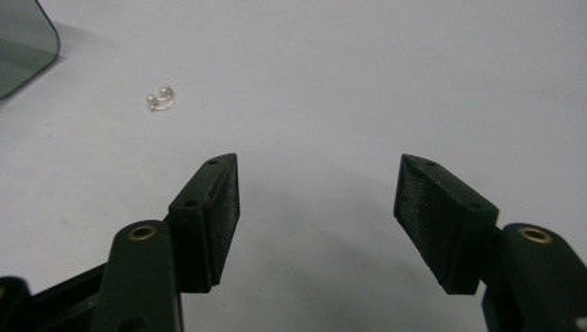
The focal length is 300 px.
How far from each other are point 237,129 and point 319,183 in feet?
0.17

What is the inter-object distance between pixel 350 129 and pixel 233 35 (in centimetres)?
11.0

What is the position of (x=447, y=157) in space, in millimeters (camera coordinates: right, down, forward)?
(77, -4, 149)

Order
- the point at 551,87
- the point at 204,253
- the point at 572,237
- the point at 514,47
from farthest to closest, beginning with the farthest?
1. the point at 514,47
2. the point at 551,87
3. the point at 572,237
4. the point at 204,253

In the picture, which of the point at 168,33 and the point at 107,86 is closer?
the point at 107,86

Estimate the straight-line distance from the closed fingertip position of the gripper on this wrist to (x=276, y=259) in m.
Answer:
0.03

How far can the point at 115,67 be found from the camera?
18.2 centimetres

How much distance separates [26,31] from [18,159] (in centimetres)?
8.1

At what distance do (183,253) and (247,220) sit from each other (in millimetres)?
56

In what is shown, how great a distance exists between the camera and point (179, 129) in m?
0.15

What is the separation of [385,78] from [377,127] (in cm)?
4.3

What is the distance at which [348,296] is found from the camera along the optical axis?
110 mm

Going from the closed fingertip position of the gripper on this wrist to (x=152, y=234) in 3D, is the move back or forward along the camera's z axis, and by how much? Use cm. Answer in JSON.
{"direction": "back", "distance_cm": 4.7}

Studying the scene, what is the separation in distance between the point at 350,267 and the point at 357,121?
0.08m

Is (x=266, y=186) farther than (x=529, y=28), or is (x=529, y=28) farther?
(x=529, y=28)

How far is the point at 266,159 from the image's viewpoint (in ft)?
0.47

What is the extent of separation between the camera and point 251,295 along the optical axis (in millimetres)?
109

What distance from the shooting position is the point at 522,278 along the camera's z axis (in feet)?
0.18

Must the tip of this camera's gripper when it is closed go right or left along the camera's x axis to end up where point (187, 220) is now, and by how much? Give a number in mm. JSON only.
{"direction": "left", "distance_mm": 33}

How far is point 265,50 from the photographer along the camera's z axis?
19.5cm

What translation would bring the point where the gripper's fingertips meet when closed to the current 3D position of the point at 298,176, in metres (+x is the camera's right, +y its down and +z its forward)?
(-0.006, -0.002, 0.027)

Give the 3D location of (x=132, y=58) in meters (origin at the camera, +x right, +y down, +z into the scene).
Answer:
(-0.100, -0.067, 0.187)

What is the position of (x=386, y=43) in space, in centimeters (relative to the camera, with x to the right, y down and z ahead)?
(6.4, -8.3, 20.4)

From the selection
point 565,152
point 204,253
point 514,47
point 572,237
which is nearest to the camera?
point 204,253

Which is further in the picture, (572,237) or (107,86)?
(107,86)

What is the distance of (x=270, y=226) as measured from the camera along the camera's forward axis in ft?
0.41

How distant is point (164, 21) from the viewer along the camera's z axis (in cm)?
21.2
